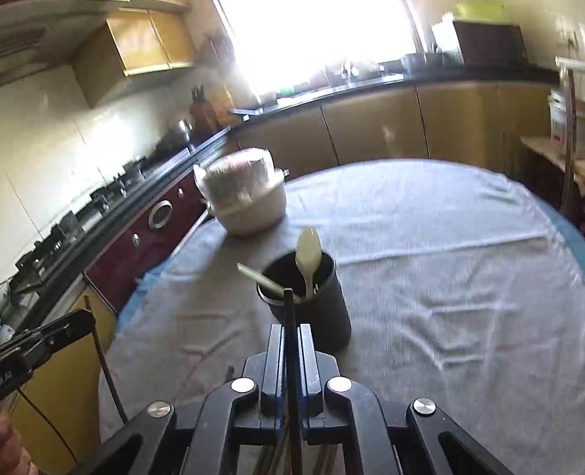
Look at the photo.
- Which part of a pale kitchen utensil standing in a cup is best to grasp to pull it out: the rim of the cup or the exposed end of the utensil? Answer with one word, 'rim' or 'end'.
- End
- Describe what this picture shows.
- A gripper's view of a kitchen where a dark cup holding pale utensils and a white container sit on a grey surface, with cabinets and a dark red oven front behind.
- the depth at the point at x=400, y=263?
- It's roughly 36.9 centimeters from the lens.
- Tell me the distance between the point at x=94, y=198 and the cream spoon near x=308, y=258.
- They're about 98.7 centimeters apart.
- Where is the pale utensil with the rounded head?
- It is standing in the dark grey cup.
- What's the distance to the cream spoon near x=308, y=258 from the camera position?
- The camera is 28.4 centimeters from the cream spoon near x=308, y=258.
